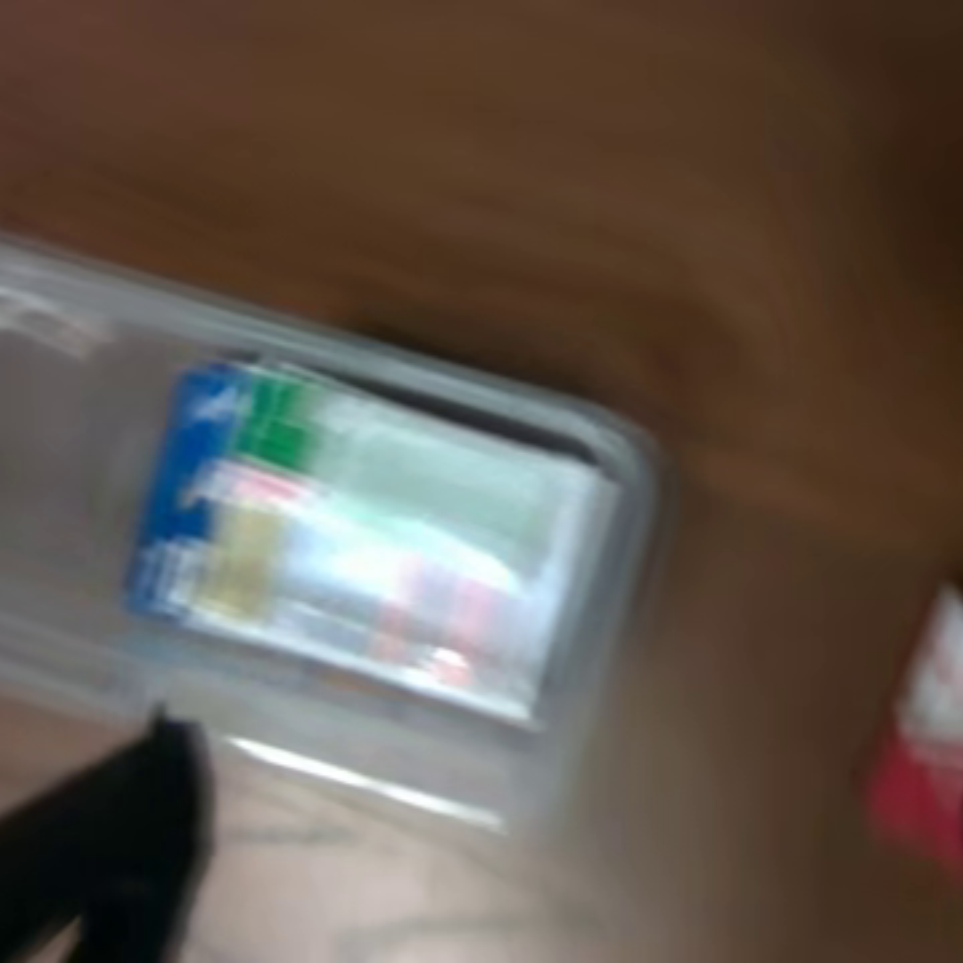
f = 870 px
- What advance is still needed to bring the fingertips level with the container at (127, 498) (cm)?
- 26.0 cm
- Is the gripper to the left of the container in the image?
- nope
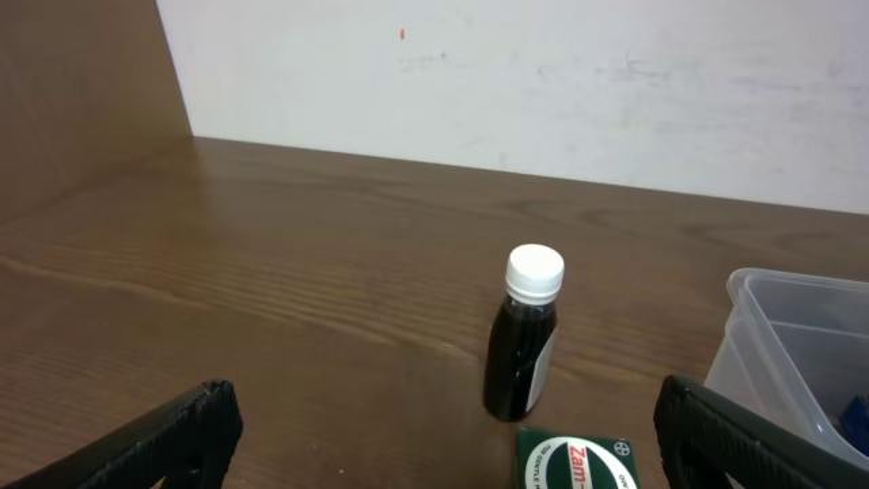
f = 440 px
- What advance is still needed to bring the fingertips level with the container at (789, 371) (cm)?
- 7.9 cm
- Is the gripper to the left of the green Zam-Buk box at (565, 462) in the image?
- yep
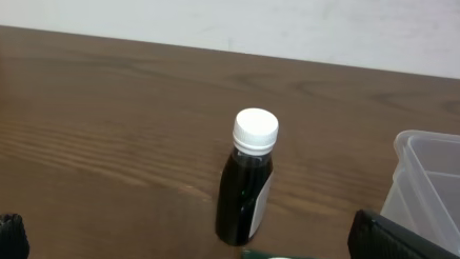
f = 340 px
- What advance is still needed to bring the fingertips level with the dark bottle (cm)?
- 12.8 cm
- Is the gripper to the left of the dark bottle in the image?
- yep
